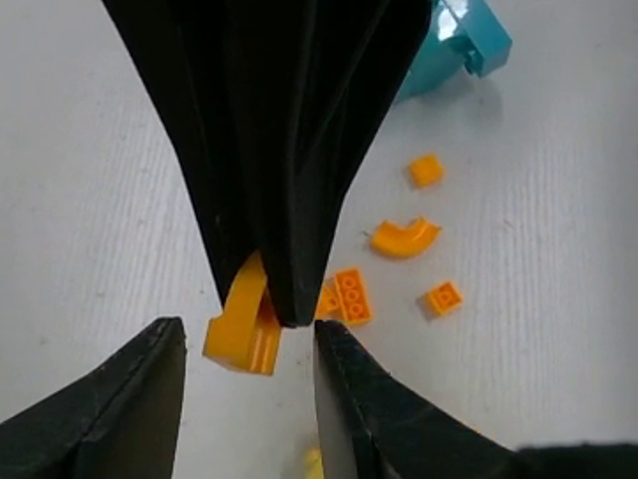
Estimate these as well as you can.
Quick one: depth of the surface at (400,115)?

450 mm

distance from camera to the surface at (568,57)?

476 mm

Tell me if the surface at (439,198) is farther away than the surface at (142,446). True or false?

true

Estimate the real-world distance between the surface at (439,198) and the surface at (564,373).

127 mm

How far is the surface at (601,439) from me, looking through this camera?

403 mm

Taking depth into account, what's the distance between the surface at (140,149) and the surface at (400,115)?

166 mm

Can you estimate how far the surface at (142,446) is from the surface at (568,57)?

445 mm

